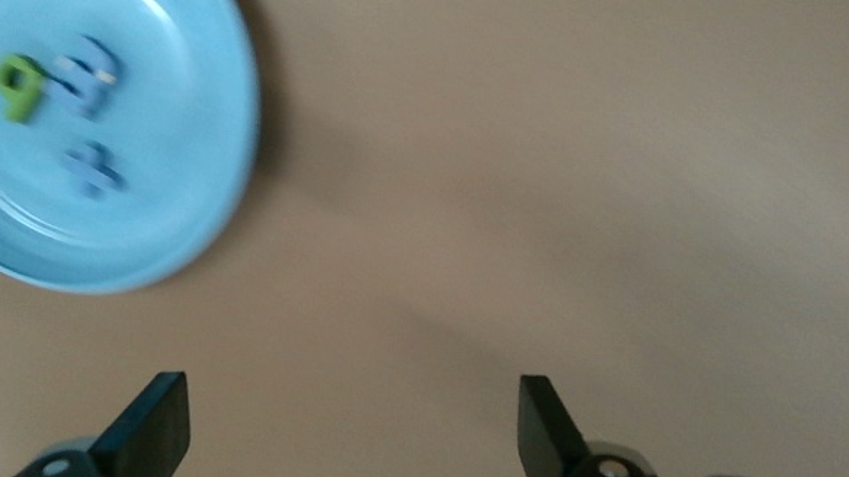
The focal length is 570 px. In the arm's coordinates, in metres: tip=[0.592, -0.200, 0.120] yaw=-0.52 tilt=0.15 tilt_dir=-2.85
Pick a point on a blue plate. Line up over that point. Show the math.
Blue plate: at (196, 29)
Where the gripper would land: (393, 268)
Gap right in the image ≈ -0.090 m
Gap up in the image ≈ 0.118 m
Image right, in the arm's axes = (cos(yaw), sin(yaw)) = (cos(-0.52), sin(-0.52)) = (0.868, -0.497)
Image up, in the arm's axes = (-sin(yaw), cos(yaw)) = (0.497, 0.868)
Move = gap right × image right + gap up × image up = -0.090 × (0.868, -0.497) + 0.118 × (0.497, 0.868) = (-0.019, 0.147) m
Goal = tip + move = (0.592, -0.200) + (-0.019, 0.147) = (0.573, -0.053) m
Distance to move = √((-0.019)² + 0.147²) = 0.148 m
Lined up before the move (within 0.02 m)? 0.148 ≥ 0.02, so no
